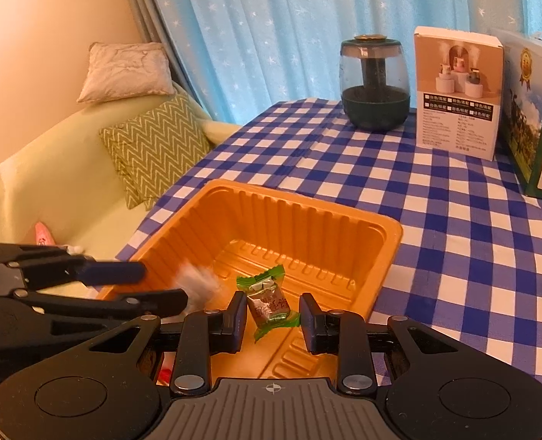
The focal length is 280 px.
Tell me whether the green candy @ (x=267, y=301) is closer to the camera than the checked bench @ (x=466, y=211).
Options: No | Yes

Yes

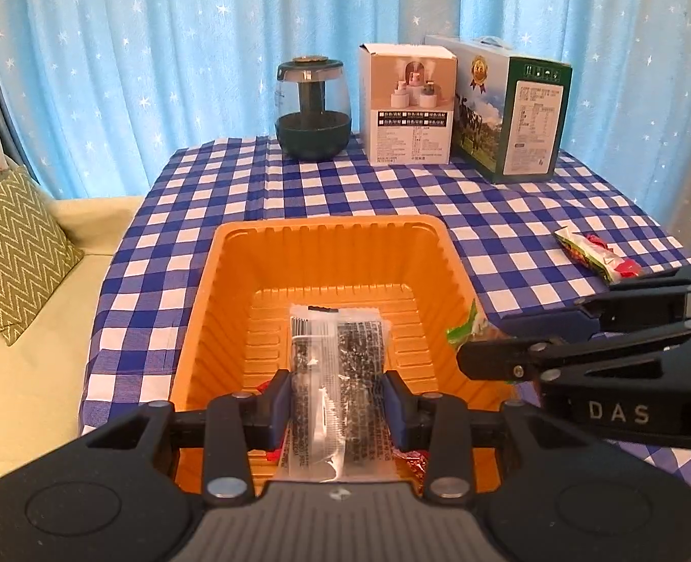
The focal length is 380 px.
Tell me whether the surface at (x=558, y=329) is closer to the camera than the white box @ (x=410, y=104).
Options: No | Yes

Yes

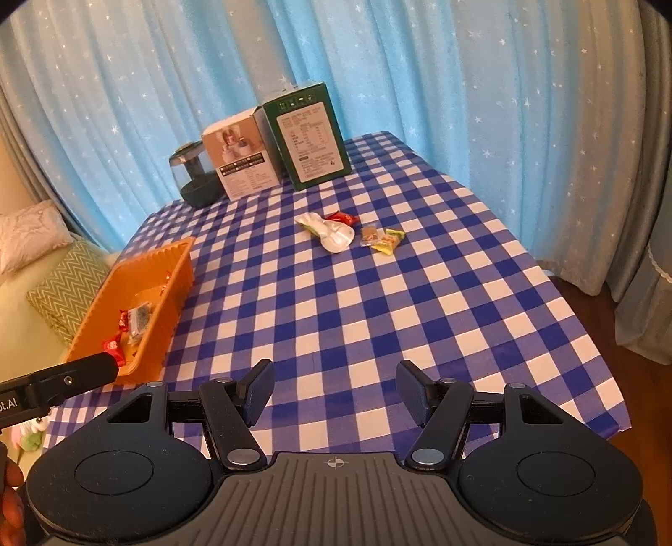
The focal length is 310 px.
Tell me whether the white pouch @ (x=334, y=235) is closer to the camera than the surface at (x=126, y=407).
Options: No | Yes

No

